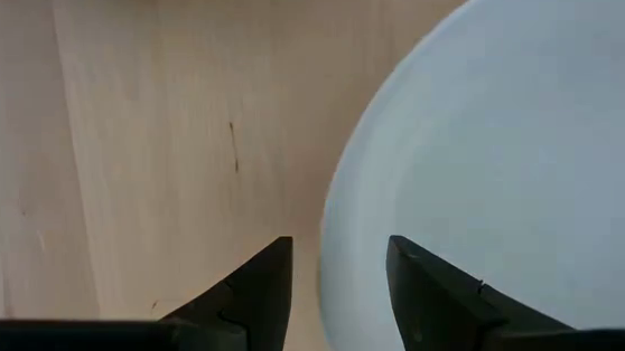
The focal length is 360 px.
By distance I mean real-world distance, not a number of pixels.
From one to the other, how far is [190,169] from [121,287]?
0.208ft

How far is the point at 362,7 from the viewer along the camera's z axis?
0.135 metres

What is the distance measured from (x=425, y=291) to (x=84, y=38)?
6.32 inches

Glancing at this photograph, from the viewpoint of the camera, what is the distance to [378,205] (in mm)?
132

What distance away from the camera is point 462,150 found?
0.421 feet

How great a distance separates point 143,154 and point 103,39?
49mm

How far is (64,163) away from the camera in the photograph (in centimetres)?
15.4

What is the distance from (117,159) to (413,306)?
0.432ft

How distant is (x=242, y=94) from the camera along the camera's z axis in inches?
5.63

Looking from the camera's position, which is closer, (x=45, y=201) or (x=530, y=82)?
(x=530, y=82)

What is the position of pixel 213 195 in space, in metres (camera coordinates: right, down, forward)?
(-0.041, 0.008, 0.148)

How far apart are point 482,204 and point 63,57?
177 millimetres

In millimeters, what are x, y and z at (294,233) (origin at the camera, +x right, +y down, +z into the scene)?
(-7, 23, 145)

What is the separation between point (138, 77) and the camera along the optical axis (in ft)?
0.482

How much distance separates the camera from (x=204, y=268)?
0.151 meters

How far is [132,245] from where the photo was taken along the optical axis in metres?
0.154

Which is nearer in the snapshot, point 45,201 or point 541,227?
point 541,227

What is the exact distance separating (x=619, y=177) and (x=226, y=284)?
0.447ft

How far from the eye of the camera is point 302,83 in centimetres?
14.0

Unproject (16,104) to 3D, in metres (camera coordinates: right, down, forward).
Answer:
(-0.128, -0.031, 0.155)

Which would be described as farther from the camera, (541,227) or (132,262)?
(132,262)
